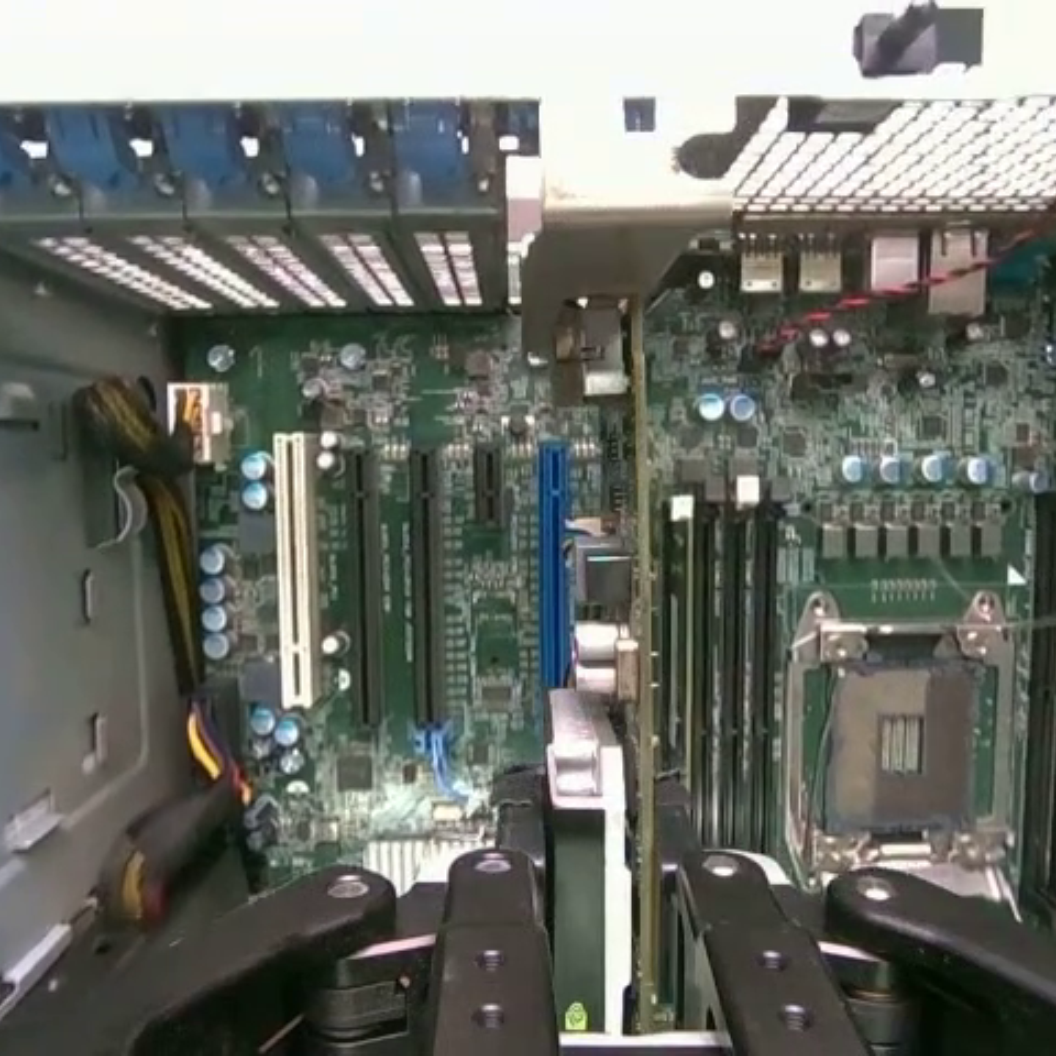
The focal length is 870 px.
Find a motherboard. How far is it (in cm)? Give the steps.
Position in the image: (419, 515)
Endpoints: (201, 569), (1039, 585)
Size in pixels = √((1039 - 201)² + (585 - 569)²) = 838 px
Real size ≈ 27.4 cm
Distance from the camera = focal length × real size / size in pixels = 870 × 27.4 / 838 = 28.4 cm
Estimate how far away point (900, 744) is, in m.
0.289
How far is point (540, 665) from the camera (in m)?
0.281
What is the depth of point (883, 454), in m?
0.283
